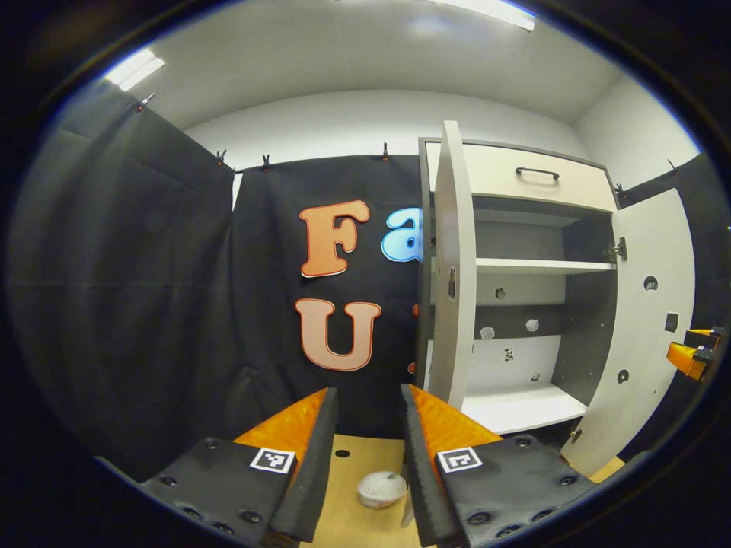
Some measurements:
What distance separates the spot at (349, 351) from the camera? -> 92.5 cm
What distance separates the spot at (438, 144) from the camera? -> 46.7 cm
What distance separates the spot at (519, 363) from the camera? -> 64.6 cm
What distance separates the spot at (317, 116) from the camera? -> 173.8 cm
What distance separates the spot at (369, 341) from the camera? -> 91.2 cm
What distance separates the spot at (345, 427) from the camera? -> 91.2 cm
